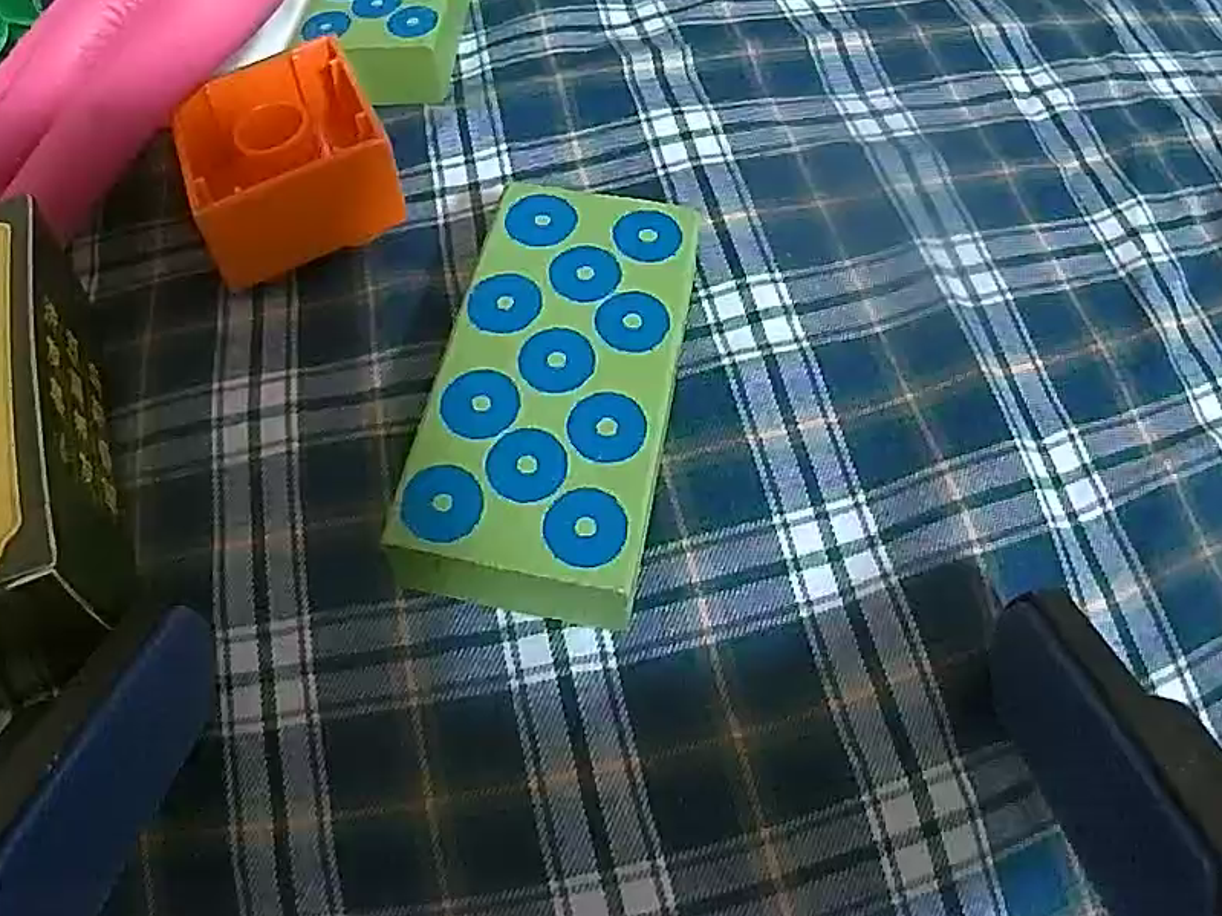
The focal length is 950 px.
Q: Locate a plaid-clothed table and estimate the distance from the camera (cm).
A: (x=909, y=173), 16.3 cm
Q: how wide the dotted green block located at (x=549, y=418) is?
A: about 3.1 cm
